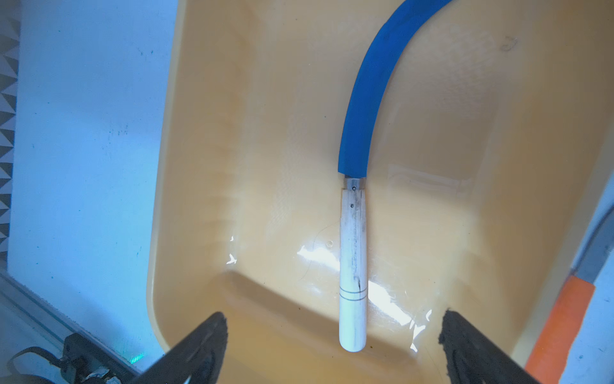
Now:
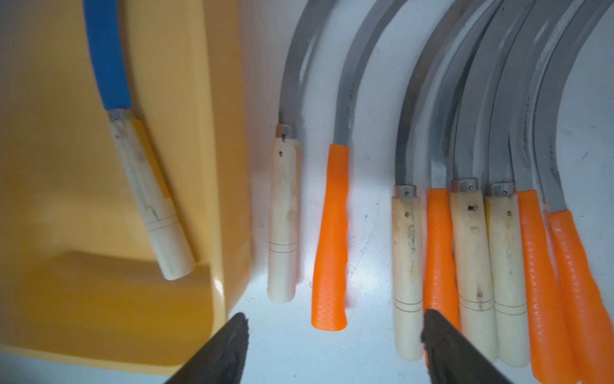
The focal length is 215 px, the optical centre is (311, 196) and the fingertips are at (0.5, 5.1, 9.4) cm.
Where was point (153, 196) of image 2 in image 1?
[362, 268]
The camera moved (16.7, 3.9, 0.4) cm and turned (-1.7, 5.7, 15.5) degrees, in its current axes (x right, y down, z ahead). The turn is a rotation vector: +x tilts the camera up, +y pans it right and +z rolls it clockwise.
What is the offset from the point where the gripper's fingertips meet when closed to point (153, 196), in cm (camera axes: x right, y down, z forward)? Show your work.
Same point in image 1: (362, 268)
Lens distortion: small
Corrected for the turn = (362, 268) rotated by (1.7, -5.7, -15.5) degrees = (356, 247)
Disparity in x = 356 - 153 = 203 px
Pixels from centre = 356 - 311 = 45 px
Depth = (focal length × move right - pixels from centre × move ahead) / disparity = (215 × 16.7 - 45 × 0.4) / 203 = (3590.5 - 18) / 203 = 3572.5 / 203 = 17.6 cm
Right of the camera = (x - centre x) × depth / focal length = (153 - 311) × 17.6 / 215 = -12.9 cm
Down from the camera = (y - centre y) × depth / focal length = (196 - 196) × 17.6 / 215 = 0.0 cm
Offset = (right, down, depth) - fingertips = (-12.9, 0.0, 17.6) - (0.5, 5.1, 9.4) = (-13.4, -5.1, 8.2) cm
Between the fingers? no
